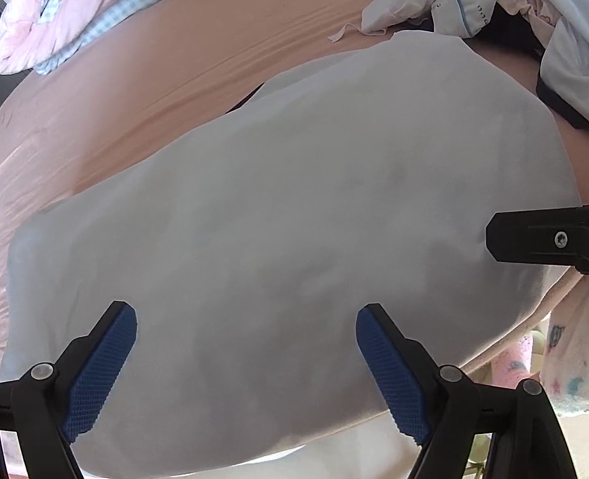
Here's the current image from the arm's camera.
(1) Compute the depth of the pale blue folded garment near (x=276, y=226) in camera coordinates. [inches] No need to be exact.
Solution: 6in
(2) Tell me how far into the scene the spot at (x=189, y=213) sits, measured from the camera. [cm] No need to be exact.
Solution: 17cm
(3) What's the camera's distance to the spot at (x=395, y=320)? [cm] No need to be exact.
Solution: 12cm
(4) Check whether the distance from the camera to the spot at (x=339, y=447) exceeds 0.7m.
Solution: no
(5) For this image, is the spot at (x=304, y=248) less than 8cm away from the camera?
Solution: no
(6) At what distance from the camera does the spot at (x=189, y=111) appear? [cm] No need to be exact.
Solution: 29cm
